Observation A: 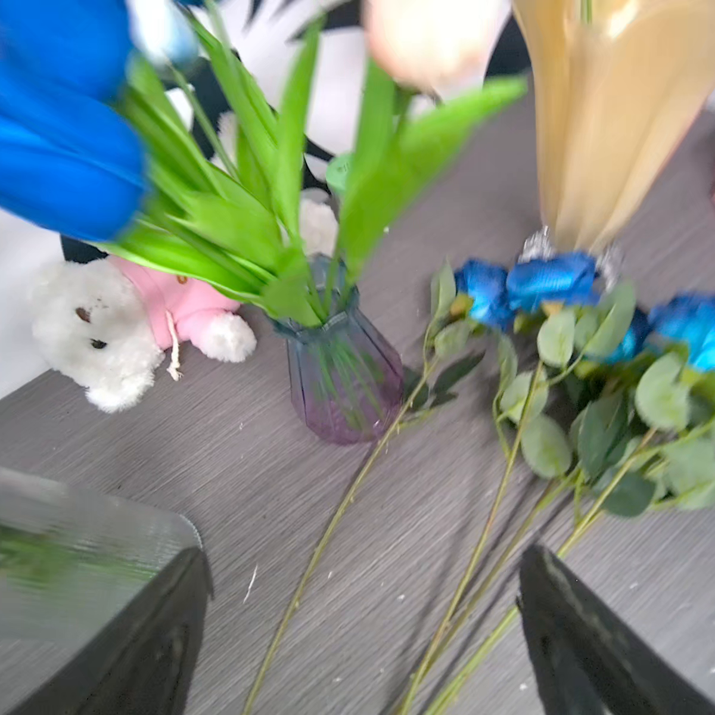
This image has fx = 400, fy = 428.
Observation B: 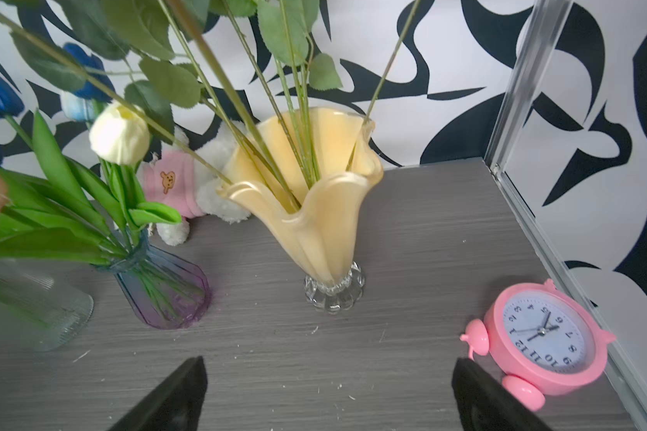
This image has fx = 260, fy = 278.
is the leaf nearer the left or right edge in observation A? right
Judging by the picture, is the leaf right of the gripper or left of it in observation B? left
